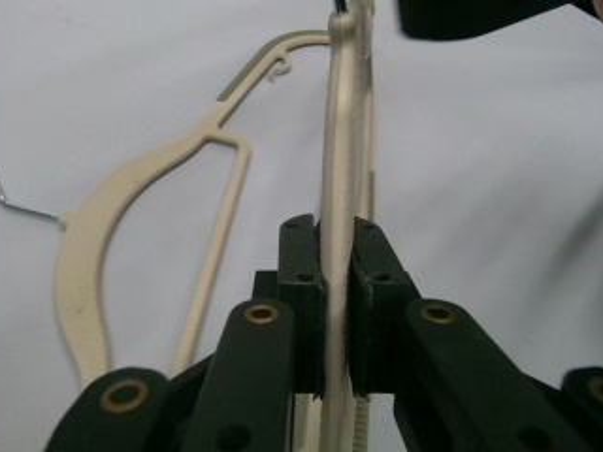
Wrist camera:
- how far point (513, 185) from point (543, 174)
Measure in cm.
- 3.0 centimeters
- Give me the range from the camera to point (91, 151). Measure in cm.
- 21.3 centimeters
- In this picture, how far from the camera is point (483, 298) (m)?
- 0.214 meters
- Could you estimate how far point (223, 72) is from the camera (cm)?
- 26.7 centimeters
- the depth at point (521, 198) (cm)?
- 26.0 centimeters
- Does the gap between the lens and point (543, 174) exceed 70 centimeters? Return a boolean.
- False
